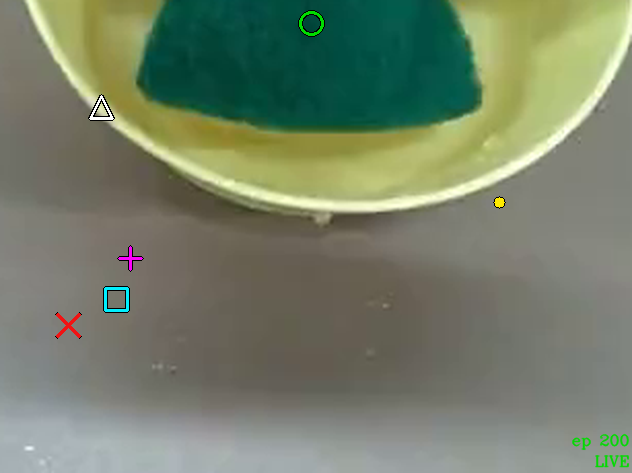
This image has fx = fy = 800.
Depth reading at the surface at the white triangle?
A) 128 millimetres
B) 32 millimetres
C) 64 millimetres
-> A) 128 millimetres
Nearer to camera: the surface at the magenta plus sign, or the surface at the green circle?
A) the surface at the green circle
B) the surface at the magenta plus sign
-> A) the surface at the green circle
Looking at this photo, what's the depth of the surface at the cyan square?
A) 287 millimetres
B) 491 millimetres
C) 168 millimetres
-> C) 168 millimetres
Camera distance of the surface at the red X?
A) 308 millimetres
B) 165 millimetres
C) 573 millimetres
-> B) 165 millimetres
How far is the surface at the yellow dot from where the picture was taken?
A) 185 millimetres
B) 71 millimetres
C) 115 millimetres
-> A) 185 millimetres
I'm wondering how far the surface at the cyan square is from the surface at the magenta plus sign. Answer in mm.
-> 9 millimetres.
